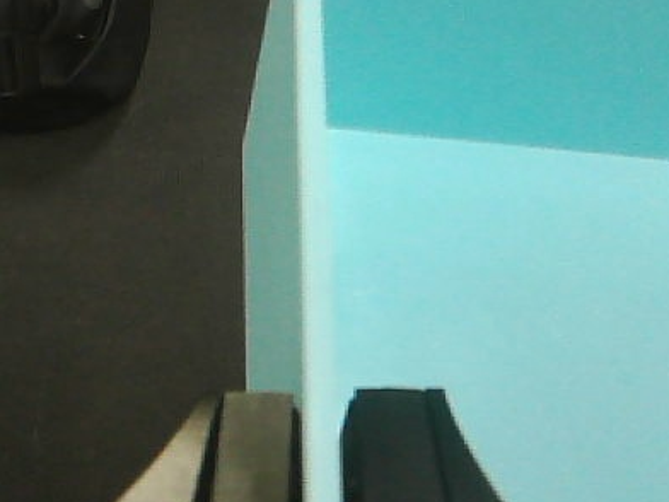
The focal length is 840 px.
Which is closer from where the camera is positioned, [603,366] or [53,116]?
[603,366]

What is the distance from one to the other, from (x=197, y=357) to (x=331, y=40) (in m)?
0.378

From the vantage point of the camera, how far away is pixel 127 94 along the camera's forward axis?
742mm

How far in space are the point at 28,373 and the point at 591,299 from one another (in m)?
0.399

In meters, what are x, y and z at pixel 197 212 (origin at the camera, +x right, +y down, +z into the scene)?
(-0.112, -0.031, 0.678)

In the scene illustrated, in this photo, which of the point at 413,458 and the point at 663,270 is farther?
the point at 663,270

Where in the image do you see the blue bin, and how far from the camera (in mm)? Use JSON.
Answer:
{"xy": [582, 344], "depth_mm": 242}

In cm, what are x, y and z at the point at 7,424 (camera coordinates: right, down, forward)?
(-19.8, 10.4, 51.1)

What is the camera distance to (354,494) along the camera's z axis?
0.092m

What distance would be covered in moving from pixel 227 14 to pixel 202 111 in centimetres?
9.2

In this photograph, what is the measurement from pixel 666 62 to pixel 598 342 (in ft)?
0.270

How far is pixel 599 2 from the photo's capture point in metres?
0.231

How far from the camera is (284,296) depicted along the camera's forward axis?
15.2 centimetres

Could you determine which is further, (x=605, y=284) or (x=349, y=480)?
(x=605, y=284)

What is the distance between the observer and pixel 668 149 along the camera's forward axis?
269 millimetres

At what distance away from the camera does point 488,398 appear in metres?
0.236

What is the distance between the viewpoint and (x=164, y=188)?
68.6 centimetres

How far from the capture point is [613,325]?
24.5 centimetres
